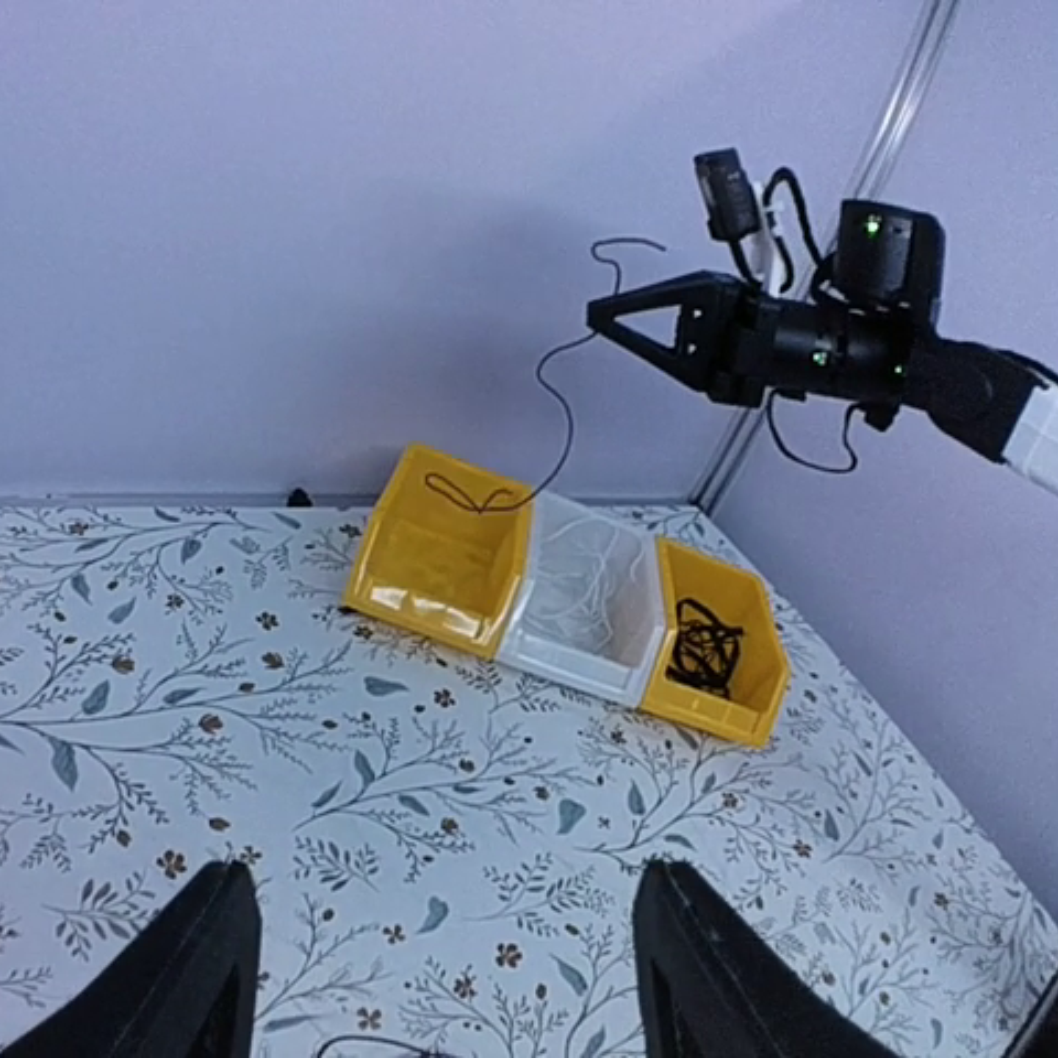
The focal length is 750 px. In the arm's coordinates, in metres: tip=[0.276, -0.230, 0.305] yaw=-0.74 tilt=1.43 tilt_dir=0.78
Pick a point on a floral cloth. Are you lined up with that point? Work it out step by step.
Floral cloth: pixel (18, 710)
Going straight down, the gripper lands: below the image
Offset right in the image ≈ -0.173 m
Offset up in the image ≈ 0.220 m
Image right, in the arm's axes = (cos(yaw), sin(yaw)) = (cos(-0.74), sin(-0.74)) = (0.738, -0.674)
Image up, in the arm's axes = (-sin(yaw), cos(yaw)) = (0.674, 0.738)
Move = offset right × image right + offset up × image up = -0.173 × (0.738, -0.674) + 0.220 × (0.674, 0.738) = (0.021, 0.279) m
Target = tip + move = (0.276, -0.230) + (0.021, 0.279) = (0.297, 0.049) m
Distance to move = √(0.021² + 0.279²) = 0.280 m
Lined up (within 0.02 m)? 0.280 ≥ 0.02, so no
